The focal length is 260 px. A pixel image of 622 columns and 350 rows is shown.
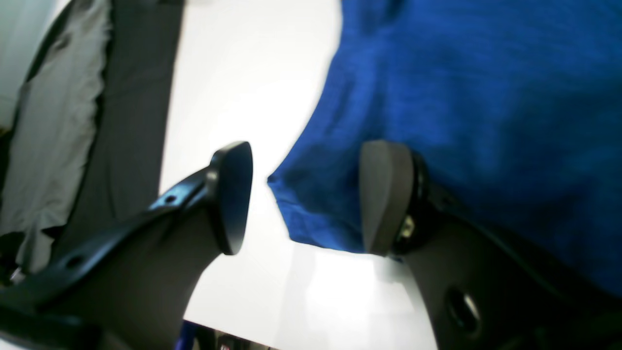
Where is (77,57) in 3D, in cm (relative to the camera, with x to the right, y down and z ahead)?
(-49.3, -24.9, 53.7)

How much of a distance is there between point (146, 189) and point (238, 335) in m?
0.204

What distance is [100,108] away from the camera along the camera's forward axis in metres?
0.445

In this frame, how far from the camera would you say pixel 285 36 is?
0.218 meters

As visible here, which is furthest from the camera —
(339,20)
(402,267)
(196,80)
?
(196,80)

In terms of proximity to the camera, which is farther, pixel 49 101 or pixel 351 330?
pixel 49 101

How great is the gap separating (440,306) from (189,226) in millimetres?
76

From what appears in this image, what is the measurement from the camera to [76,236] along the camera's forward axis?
0.399 meters

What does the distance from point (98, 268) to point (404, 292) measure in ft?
0.417

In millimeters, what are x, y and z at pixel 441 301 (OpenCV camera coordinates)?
(36, 36, 76)

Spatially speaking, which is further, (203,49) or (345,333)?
(203,49)

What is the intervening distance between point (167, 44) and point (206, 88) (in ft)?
0.435

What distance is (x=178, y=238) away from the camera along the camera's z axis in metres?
0.071

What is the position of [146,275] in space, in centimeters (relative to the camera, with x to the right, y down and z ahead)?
(-4.0, 2.3, 6.2)

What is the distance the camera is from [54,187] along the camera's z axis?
47.8cm

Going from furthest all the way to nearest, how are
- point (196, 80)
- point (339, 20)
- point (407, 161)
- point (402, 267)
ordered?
point (196, 80) > point (339, 20) > point (402, 267) > point (407, 161)

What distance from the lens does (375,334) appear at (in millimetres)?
139

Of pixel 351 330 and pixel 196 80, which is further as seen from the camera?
pixel 196 80

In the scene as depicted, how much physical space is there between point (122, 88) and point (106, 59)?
135 millimetres

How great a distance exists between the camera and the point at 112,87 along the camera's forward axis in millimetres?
432

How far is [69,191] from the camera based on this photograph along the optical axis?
43.8 centimetres

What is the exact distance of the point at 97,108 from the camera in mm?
444

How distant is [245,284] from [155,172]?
18.6cm
